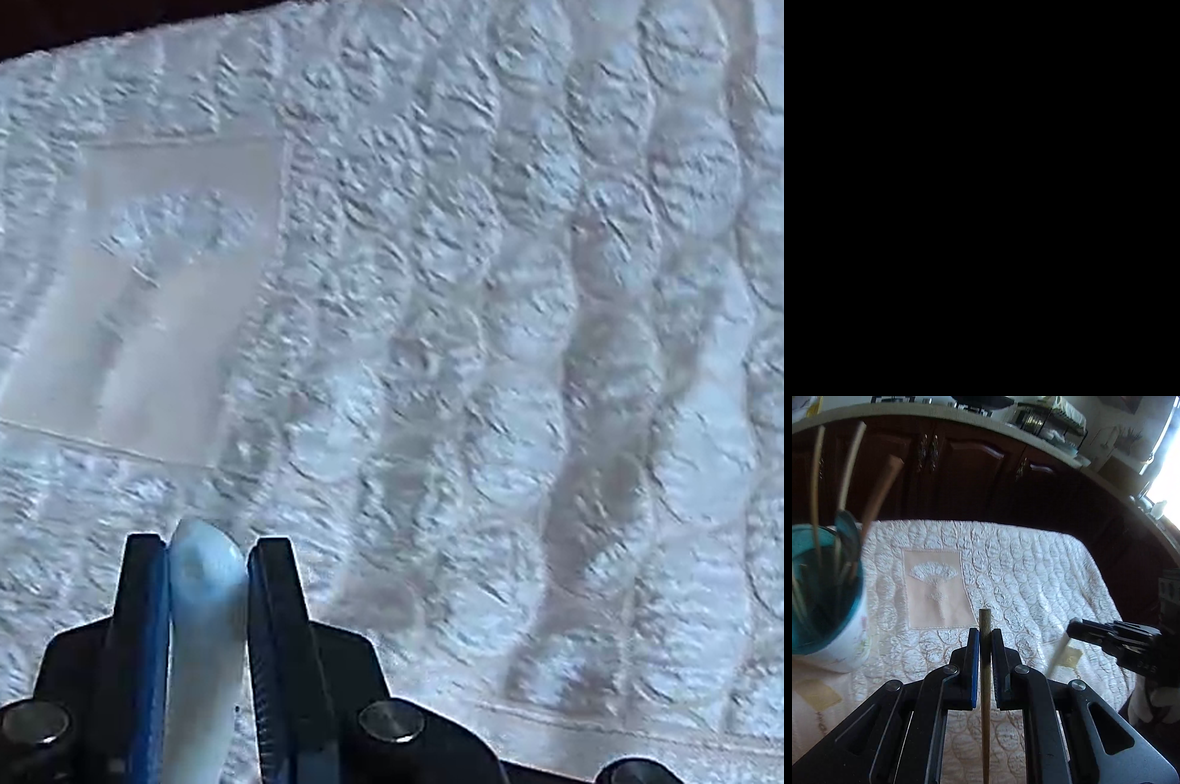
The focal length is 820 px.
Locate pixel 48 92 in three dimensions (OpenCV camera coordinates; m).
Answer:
(-0.152, -0.137, 0.329)

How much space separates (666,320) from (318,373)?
113mm

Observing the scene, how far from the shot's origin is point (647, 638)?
7.61 inches

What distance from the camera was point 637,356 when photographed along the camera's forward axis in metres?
0.241

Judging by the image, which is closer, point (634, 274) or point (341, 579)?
point (341, 579)

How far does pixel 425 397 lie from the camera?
25.1 centimetres

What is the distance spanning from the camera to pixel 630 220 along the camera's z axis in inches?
10.12

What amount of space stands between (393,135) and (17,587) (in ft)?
0.669

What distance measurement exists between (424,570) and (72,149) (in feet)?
0.792

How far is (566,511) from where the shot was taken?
0.726ft

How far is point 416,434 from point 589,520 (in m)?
0.059

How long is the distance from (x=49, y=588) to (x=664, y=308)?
21.2 centimetres

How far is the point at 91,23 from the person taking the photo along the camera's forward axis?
0.812 metres

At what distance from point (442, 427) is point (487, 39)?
141 mm

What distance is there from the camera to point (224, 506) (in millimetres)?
243

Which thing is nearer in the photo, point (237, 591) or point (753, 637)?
point (237, 591)

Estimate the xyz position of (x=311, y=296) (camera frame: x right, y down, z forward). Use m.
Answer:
(-0.027, -0.033, 0.281)

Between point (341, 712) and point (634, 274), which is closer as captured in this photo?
point (341, 712)

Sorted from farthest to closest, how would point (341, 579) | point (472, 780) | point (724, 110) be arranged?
point (724, 110) → point (341, 579) → point (472, 780)

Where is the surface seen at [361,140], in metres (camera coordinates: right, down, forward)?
(-0.009, -0.092, 0.289)

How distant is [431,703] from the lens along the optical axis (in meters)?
0.196

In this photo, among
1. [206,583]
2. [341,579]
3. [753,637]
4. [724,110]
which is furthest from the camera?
[724,110]

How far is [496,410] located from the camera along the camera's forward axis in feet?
0.799
